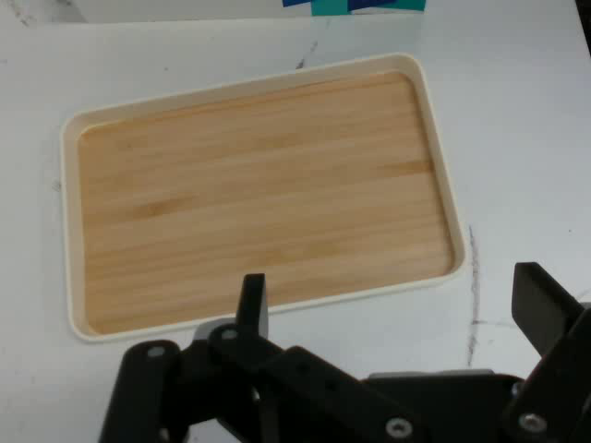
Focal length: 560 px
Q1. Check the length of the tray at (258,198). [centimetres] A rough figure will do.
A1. 30 cm

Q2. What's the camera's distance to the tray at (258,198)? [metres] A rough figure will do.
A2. 0.44 m

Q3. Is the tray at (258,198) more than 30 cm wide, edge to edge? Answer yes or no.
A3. No

